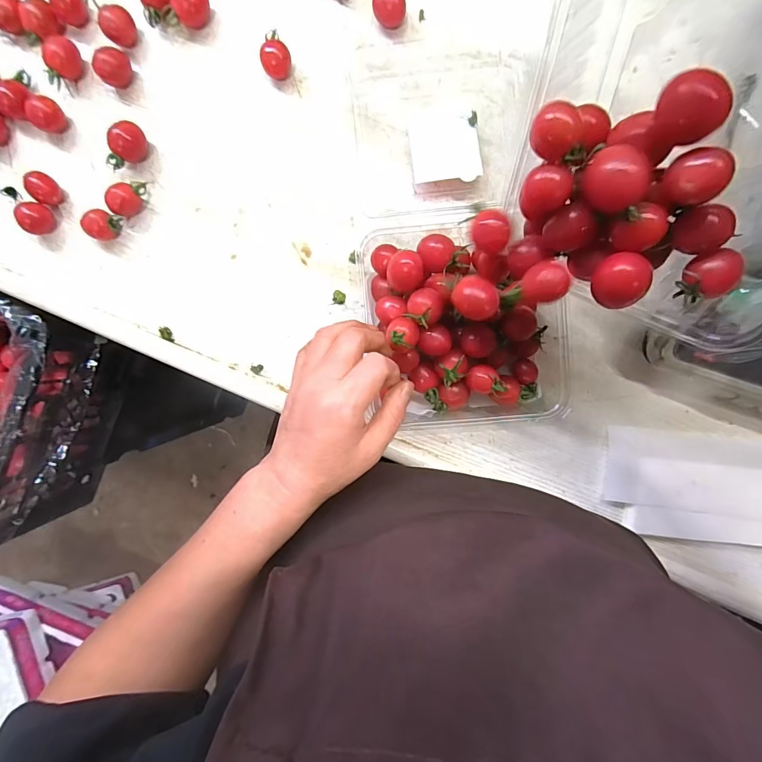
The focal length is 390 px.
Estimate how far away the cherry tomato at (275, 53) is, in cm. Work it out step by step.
Opposite edges: (266, 33), (287, 80)
True span ≈ 4.7 cm
Span in pixels = sqrt((287 - 266)^2 + (80 - 33)^2) = 51 px
Depth = focal length * true span / span in pixels = 390 * 4.7 / 51 = 35.9 cm
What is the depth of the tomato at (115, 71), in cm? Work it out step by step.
Opposite edges: (113, 47), (114, 88)
True span ≈ 3.9 cm
Span in pixels = sqrt((114 - 113)^2 + (88 - 47)^2) = 41 px
Depth = focal length * true span / span in pixels = 390 * 3.9 / 41 = 37.1 cm
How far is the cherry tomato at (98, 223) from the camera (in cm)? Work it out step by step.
Opposite edges: (79, 224), (122, 224)
True span ≈ 4.1 cm
Span in pixels = 122 - 79 = 43 px
Depth = focal length * true span / span in pixels = 390 * 4.1 / 43 = 37.2 cm
